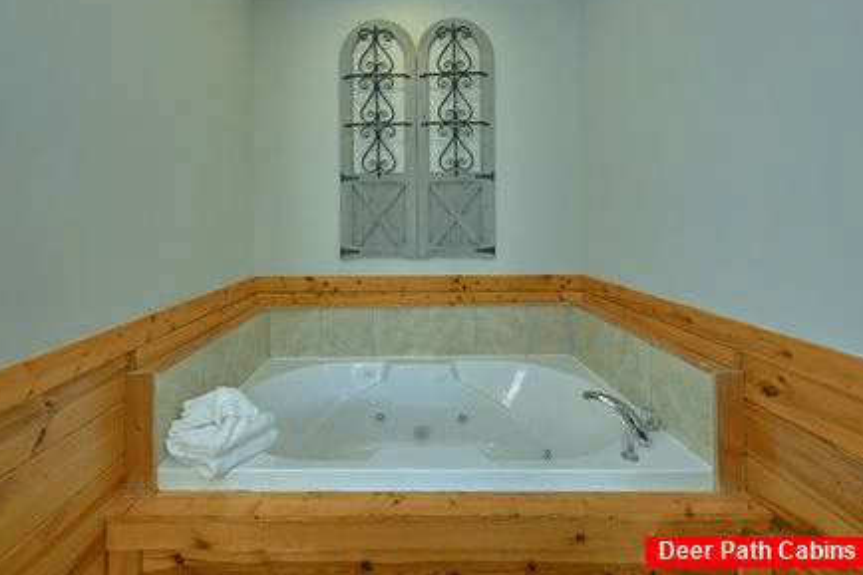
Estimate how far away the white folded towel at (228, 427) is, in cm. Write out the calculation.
Edges: (169, 457), (258, 406)
Physical size ~ 31.1 cm
Size in the image = sqrt((258 - 169)**2 + (457 - 406)**2) = 103 px
Focal length ~ 490 px
Distance from the camera = focal length * physical size / size in the image = 490 * 31.1 / 103 = 148.0 cm
